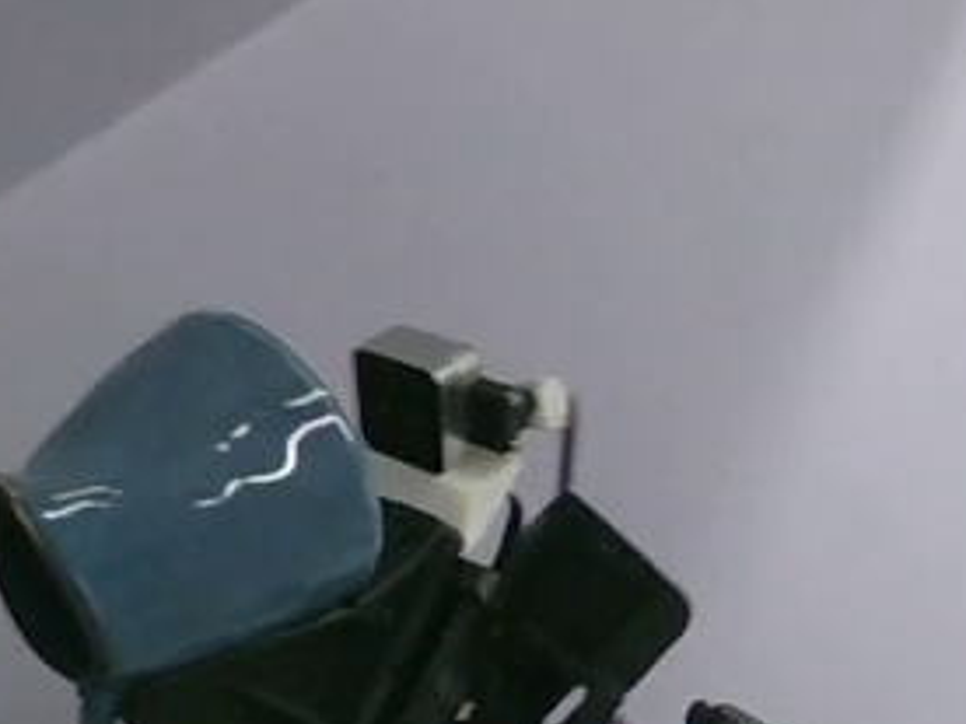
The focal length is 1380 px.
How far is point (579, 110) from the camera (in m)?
0.927
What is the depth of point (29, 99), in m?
0.937
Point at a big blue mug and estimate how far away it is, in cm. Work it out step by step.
Location: (194, 515)
Endpoints: (36, 650), (331, 396)
Size in pixels = √((331 - 36)² + (650 - 396)²) = 389 px
Physical size ≈ 10.6 cm
Depth = focal length · physical size / size in pixels = 1380 · 10.6 / 389 = 37.6 cm
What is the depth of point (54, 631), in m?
0.371
